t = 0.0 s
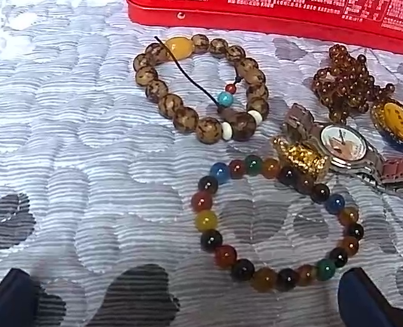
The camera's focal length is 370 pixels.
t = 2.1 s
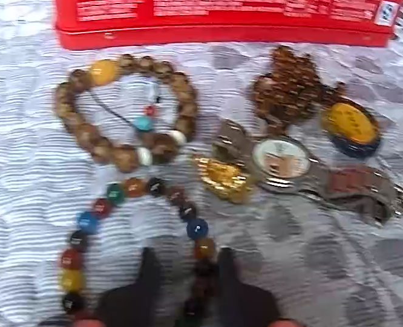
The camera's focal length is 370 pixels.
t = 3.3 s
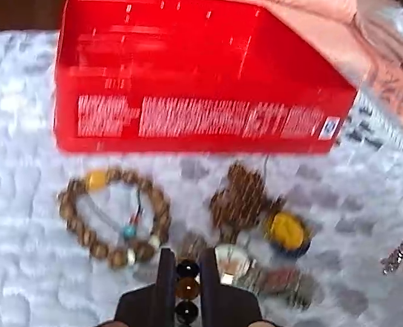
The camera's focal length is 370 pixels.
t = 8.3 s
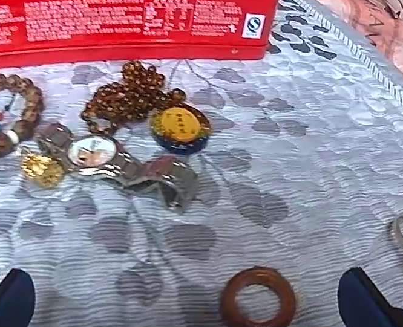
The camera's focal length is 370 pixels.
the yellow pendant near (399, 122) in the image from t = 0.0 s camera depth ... 0.188 meters
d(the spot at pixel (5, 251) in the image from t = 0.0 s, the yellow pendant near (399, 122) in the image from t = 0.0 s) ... 0.202 meters
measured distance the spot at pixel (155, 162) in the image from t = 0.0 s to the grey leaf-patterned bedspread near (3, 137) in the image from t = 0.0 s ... 0.070 meters
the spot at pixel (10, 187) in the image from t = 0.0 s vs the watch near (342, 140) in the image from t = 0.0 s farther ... The watch near (342, 140) in the image from t = 0.0 s
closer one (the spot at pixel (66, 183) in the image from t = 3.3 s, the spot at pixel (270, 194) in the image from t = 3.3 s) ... The spot at pixel (66, 183) in the image from t = 3.3 s
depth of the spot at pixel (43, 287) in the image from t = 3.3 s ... 0.178 meters
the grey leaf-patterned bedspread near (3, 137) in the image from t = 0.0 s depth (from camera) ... 0.149 meters
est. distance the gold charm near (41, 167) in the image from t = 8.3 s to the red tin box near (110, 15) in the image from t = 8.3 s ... 0.123 meters
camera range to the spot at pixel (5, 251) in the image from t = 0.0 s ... 0.118 meters
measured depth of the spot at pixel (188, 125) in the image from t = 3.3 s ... 0.271 meters
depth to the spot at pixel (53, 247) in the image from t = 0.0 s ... 0.121 meters
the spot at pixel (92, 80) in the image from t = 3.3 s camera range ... 0.227 meters
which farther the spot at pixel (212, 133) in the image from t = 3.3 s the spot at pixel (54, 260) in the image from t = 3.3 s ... The spot at pixel (212, 133) in the image from t = 3.3 s
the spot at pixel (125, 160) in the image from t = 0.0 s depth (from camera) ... 0.151 meters
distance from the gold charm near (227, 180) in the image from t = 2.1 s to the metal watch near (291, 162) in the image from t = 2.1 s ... 0.029 meters
